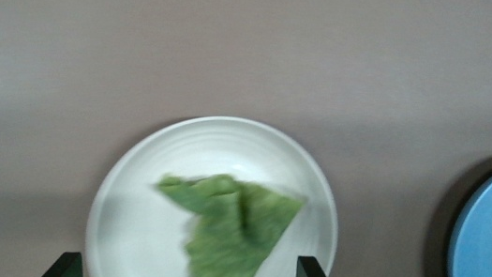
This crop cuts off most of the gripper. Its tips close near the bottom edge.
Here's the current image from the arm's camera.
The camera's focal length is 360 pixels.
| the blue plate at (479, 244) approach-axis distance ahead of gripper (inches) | 6 |
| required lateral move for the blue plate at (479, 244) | right |
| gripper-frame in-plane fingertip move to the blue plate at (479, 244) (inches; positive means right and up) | (10, -2) |
